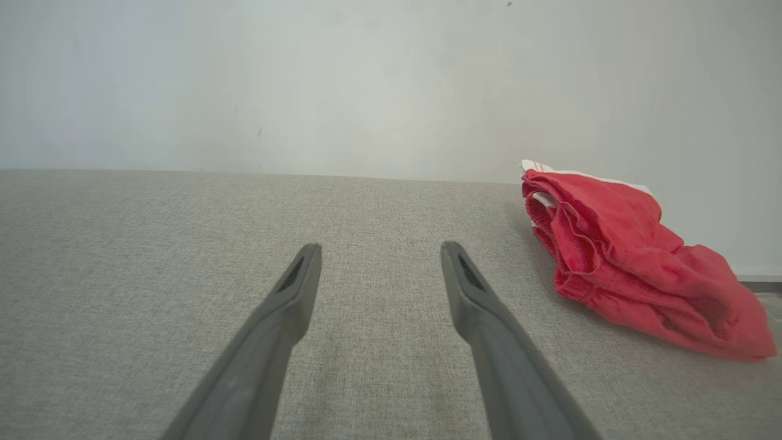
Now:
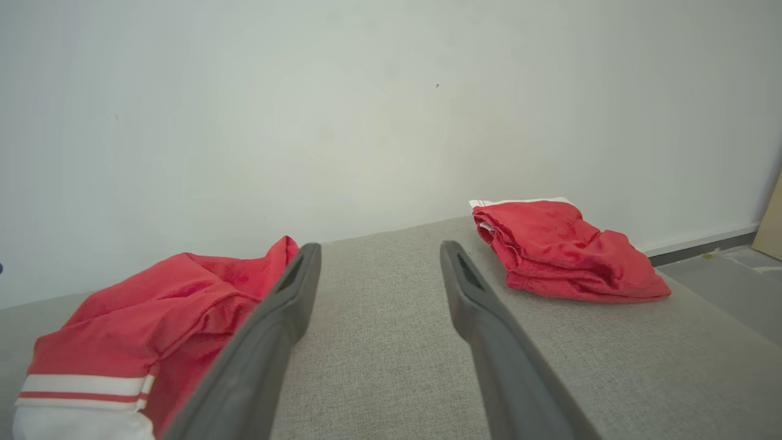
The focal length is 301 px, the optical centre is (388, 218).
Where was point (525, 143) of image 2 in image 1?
[591, 113]
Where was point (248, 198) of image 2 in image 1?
[239, 101]
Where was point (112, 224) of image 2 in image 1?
[77, 97]
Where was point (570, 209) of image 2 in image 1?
[653, 205]
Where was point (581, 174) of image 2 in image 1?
[642, 168]
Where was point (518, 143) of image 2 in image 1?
[583, 110]
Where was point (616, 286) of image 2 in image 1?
[723, 333]
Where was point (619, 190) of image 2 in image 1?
[676, 198]
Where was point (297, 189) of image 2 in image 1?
[300, 103]
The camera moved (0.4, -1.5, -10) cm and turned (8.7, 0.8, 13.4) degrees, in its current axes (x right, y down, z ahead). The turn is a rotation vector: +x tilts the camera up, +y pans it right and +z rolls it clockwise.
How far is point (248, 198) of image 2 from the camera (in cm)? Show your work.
Same point in image 1: (239, 101)
Lens distortion: small
Without the rotation = (239, 101) rotated by (-8.7, -0.8, -13.4) degrees = (222, 186)
Parallax in x = 222 - 248 = -26 px
Pixels from centre = 222 - 388 = -166 px
Depth = (focal length * move right - pixels from centre * move ahead) / parallax = (301 * 0.4 - (-166) * (-10)) / (-26) = (120.4 - 1660) / (-26) = -1539.6 / (-26) = 59.2 cm
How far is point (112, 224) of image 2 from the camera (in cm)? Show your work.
Same point in image 1: (77, 97)
Lens distortion: too large to triangulate
Estimated depth ~ 57.2 cm
